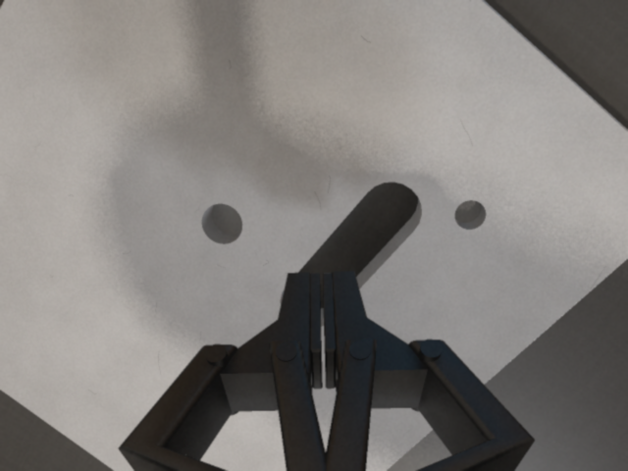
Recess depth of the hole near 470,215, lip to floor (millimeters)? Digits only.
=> 8
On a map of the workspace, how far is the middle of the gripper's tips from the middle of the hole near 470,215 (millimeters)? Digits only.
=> 44
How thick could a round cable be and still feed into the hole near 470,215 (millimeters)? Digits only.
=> 9
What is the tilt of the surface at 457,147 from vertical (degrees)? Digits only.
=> 90
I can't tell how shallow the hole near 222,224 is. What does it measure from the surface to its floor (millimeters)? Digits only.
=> 10
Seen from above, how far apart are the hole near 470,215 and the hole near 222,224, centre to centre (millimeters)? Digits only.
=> 76
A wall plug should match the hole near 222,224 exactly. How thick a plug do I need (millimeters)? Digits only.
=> 13
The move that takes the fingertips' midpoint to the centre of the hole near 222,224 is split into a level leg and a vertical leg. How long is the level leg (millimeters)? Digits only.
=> 36
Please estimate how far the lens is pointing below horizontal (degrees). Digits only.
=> 71
